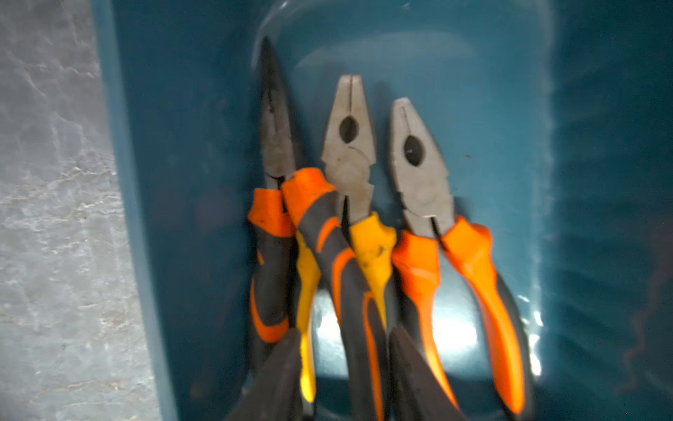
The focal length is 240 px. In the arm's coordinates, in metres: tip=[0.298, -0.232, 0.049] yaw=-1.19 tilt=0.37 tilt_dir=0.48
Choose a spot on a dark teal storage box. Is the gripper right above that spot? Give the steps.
Dark teal storage box: at (536, 84)
Where the gripper would land: (339, 341)
Gap right in the picture ≈ 0.092 m
Gap up in the picture ≈ 0.102 m
Picture right, in the arm's axes = (cos(yaw), sin(yaw)) = (cos(-1.19), sin(-1.19)) = (0.372, -0.928)
Picture up, in the arm's axes = (-sin(yaw), cos(yaw)) = (0.928, 0.372)
Move = gap right * picture right + gap up * picture up = 0.092 * (0.372, -0.928) + 0.102 * (0.928, 0.372) = (0.129, -0.047) m
New position = tip + move = (0.298, -0.232) + (0.129, -0.047) = (0.427, -0.279) m
Distance to move = sqrt(0.129^2 + (-0.047)^2) = 0.137 m
Lined up (within 0.02 m)? 0.137 >= 0.02, so no
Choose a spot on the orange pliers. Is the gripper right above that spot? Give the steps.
Orange pliers: at (435, 231)
Where the gripper would land: (339, 341)
Gap right in the picture ≈ 0.044 m
Gap up in the picture ≈ 0.038 m
Picture right, in the arm's axes = (cos(yaw), sin(yaw)) = (cos(-1.19), sin(-1.19)) = (0.372, -0.928)
Picture up, in the arm's axes = (-sin(yaw), cos(yaw)) = (0.928, 0.372)
Move = gap right * picture right + gap up * picture up = 0.044 * (0.372, -0.928) + 0.038 * (0.928, 0.372) = (0.052, -0.027) m
New position = tip + move = (0.298, -0.232) + (0.052, -0.027) = (0.350, -0.259) m
Distance to move = sqrt(0.052^2 + (-0.027)^2) = 0.059 m
Lined up (within 0.02 m)? 0.059 >= 0.02, so no
